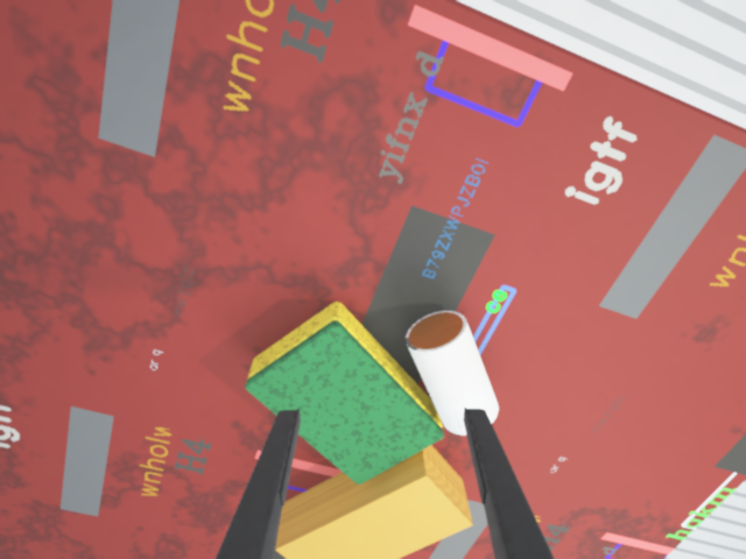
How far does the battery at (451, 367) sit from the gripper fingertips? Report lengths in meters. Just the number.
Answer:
0.076
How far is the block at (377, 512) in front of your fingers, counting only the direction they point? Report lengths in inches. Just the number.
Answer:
2.4
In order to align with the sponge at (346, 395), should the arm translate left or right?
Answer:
left
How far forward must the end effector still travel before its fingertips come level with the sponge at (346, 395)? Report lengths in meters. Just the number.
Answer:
0.067
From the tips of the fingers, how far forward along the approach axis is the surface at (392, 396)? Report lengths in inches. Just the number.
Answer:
2.7
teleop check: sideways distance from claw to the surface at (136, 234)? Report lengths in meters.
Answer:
0.120 left
